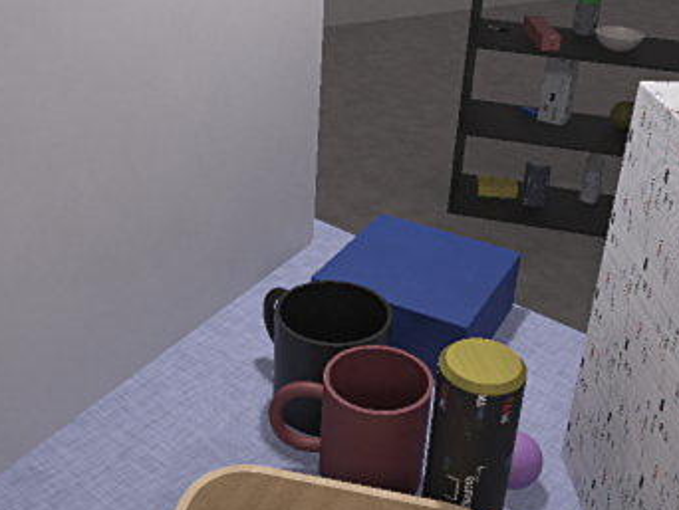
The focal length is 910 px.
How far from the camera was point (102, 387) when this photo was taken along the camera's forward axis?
0.704m

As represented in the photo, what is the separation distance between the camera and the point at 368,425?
0.589 m

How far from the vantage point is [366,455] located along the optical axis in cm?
60.1

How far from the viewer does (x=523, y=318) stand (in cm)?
83.4

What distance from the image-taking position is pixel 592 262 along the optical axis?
2.207m

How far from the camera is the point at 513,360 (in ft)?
1.810
